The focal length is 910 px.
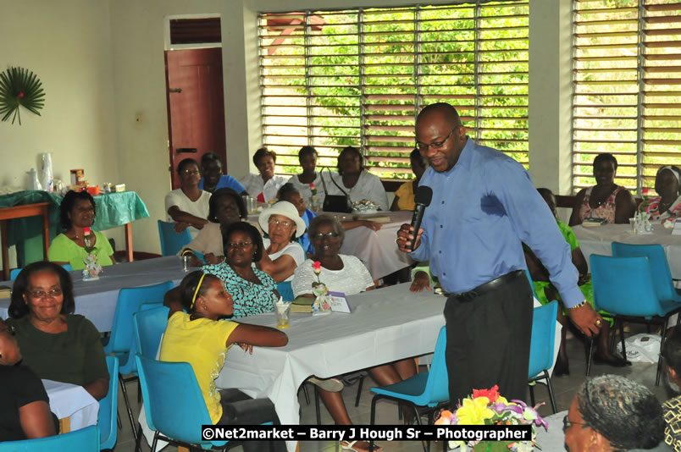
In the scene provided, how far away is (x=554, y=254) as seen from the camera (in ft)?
12.1

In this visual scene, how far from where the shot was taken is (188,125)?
446 inches

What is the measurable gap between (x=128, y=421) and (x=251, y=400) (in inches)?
73.4

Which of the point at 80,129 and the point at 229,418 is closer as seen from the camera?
the point at 229,418

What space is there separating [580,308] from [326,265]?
2.31 m

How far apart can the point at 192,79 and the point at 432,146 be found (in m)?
8.08

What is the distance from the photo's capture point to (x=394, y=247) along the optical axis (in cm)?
850

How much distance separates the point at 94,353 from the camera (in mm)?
4266

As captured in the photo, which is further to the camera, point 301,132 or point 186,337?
point 301,132

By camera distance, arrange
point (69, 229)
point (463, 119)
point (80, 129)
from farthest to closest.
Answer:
point (80, 129) > point (463, 119) > point (69, 229)

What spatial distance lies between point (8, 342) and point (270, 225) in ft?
9.81

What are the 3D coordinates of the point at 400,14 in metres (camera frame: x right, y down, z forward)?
(0.65, -2.31, 9.99)

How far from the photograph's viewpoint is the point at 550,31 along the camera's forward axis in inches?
345

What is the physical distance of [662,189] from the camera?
7.84m

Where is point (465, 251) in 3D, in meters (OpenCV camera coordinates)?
(0.52, 0.11, 3.82)

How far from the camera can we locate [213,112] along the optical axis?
11.6 meters

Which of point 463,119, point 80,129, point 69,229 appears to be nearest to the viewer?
point 69,229

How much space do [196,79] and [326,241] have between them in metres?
6.28

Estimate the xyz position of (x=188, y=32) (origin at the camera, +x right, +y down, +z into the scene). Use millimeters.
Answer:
(-1930, -2457, 11594)

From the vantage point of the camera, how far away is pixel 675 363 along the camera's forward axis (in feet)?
10.1

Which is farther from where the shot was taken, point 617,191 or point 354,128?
point 354,128

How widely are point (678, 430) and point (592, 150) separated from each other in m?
6.39

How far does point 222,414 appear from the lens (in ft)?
13.7
